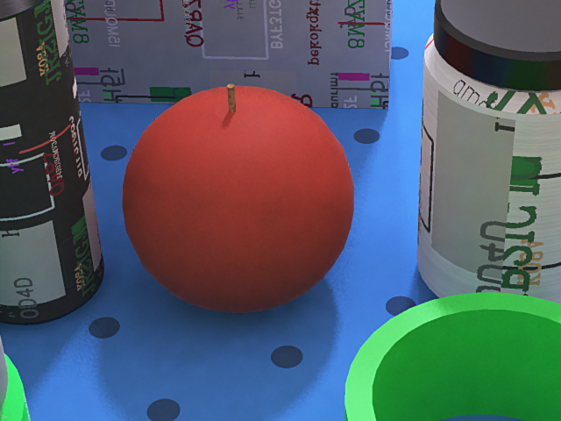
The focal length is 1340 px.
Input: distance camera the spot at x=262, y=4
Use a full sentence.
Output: By my estimate, the spot at x=262, y=4 is 56.9 cm from the camera.
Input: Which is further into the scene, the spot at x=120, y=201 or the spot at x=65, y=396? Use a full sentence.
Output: Comparing the spot at x=120, y=201 with the spot at x=65, y=396, the object at greater depth is the spot at x=120, y=201.
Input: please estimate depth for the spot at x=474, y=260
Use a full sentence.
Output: The spot at x=474, y=260 appears at a camera distance of 46.6 cm.
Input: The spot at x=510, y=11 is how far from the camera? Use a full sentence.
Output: Seen from the camera, the spot at x=510, y=11 lies at a depth of 43.3 cm.
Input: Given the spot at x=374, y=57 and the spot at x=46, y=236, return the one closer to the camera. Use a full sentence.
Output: Between the spot at x=374, y=57 and the spot at x=46, y=236, the one closer to the camera is the spot at x=46, y=236.
